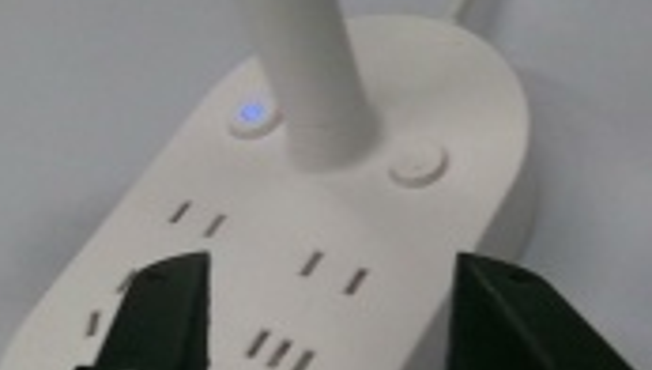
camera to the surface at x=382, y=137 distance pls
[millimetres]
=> 217
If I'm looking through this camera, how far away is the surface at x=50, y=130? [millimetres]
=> 305
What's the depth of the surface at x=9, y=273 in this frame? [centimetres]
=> 26.4
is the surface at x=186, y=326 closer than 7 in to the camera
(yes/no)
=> yes
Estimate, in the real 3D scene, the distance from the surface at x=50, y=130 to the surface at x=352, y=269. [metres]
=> 0.161
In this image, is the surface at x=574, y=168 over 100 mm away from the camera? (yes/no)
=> yes
